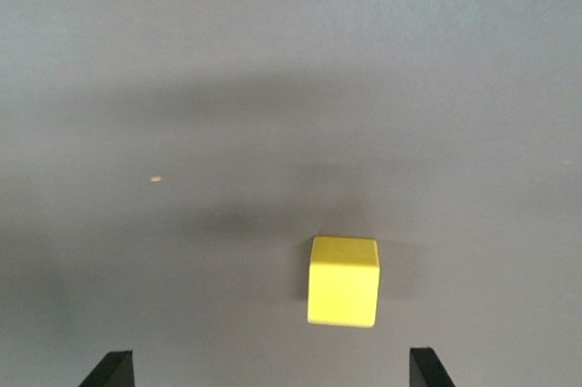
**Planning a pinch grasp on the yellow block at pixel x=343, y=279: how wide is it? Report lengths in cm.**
around 5.0 cm

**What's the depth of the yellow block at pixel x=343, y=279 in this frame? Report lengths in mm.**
around 328 mm

